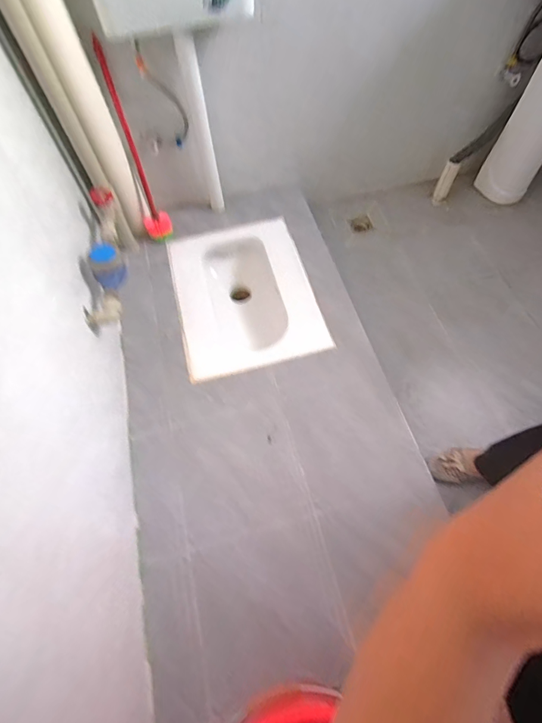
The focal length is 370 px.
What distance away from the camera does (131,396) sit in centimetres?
102.9

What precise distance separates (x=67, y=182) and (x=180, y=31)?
493mm

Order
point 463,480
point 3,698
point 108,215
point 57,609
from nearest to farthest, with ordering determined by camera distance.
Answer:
point 3,698, point 57,609, point 463,480, point 108,215

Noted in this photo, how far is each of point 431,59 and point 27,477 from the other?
177.6 cm

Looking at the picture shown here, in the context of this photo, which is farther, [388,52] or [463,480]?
[388,52]

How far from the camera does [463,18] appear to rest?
48.45 inches

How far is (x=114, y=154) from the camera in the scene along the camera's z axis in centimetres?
115.5

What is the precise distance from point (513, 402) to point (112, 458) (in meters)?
1.16

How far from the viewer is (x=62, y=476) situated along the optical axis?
24.50 inches

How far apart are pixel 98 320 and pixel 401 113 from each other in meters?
1.46

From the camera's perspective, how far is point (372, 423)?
0.98 metres

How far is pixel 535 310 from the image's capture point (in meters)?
1.32

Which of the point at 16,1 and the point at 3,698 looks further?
the point at 16,1

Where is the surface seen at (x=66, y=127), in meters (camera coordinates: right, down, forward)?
(-0.569, -0.652, 1.027)

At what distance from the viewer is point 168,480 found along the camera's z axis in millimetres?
909

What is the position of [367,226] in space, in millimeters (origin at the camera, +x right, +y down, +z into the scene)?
(399, -560, 1532)

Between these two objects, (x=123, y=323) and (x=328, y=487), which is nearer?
(x=328, y=487)

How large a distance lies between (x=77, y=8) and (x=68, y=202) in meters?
0.44

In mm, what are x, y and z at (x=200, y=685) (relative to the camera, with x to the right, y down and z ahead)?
(-142, 650, 742)

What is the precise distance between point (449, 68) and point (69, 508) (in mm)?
1824

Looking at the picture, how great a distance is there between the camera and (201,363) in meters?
1.07

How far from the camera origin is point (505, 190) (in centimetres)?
155.5

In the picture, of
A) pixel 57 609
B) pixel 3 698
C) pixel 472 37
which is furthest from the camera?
pixel 472 37
